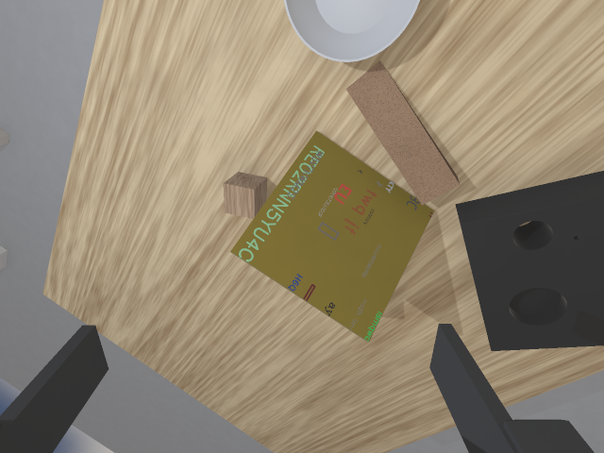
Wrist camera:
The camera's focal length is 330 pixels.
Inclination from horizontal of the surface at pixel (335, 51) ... 52°
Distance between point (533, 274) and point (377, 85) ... 24.7cm
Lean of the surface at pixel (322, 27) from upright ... 45°
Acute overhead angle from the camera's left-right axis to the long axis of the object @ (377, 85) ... 49°
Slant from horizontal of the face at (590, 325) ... 0°
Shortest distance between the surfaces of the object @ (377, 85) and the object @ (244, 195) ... 14.2cm
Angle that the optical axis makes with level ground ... 56°
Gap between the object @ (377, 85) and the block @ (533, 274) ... 2.8cm
